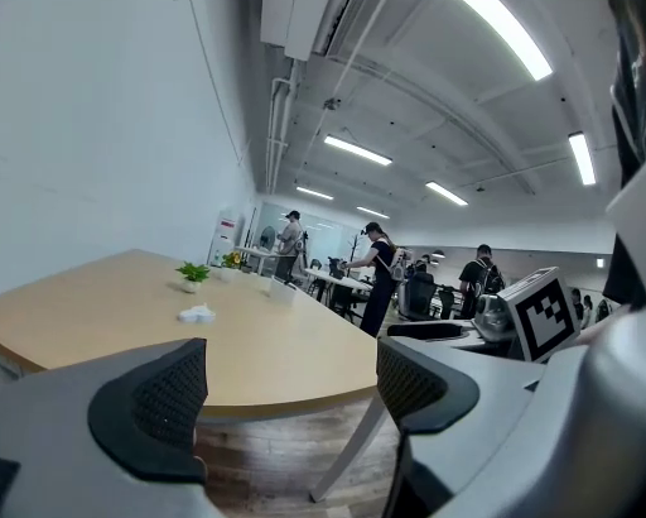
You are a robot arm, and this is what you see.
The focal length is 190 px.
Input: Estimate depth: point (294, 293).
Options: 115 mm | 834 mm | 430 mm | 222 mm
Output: 834 mm
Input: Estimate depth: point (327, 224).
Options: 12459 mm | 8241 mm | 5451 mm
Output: 5451 mm
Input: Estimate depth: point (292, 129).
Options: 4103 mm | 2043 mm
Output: 4103 mm
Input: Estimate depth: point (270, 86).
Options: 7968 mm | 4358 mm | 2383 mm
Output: 2383 mm
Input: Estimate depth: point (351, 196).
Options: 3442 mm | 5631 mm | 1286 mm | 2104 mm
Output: 5631 mm
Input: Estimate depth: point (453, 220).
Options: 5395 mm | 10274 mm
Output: 5395 mm
